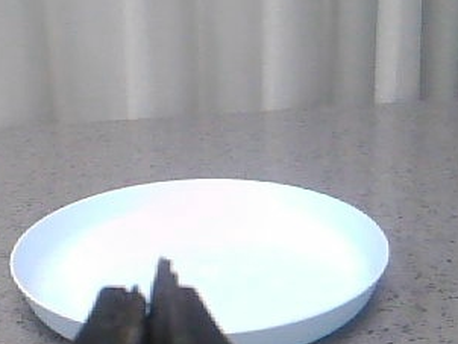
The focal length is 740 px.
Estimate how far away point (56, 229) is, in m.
0.411
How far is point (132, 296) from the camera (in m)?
0.118
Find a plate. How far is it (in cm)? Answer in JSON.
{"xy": [197, 250], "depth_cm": 41.1}
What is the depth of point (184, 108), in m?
0.720
